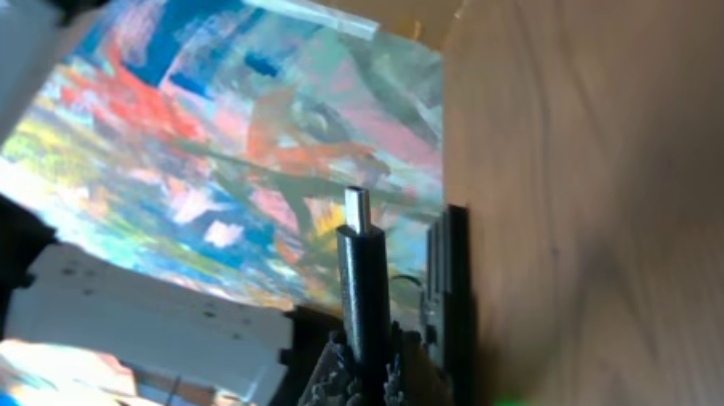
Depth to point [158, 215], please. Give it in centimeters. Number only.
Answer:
134.9
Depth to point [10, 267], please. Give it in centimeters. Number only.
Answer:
35.5
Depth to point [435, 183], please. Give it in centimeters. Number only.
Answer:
114.3
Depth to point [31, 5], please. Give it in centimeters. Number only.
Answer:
26.2
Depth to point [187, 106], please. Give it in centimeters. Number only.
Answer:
101.8
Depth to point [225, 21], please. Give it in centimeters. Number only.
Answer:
84.3
